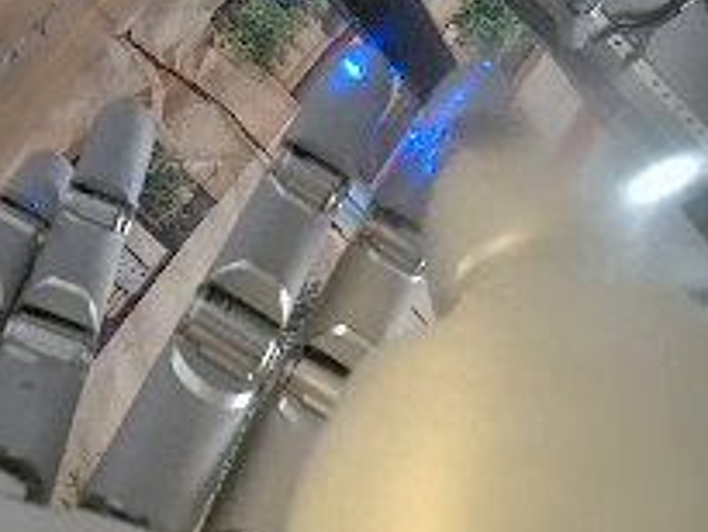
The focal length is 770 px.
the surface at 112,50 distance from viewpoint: 29 in
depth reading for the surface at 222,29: 32 in
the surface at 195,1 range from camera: 32 in
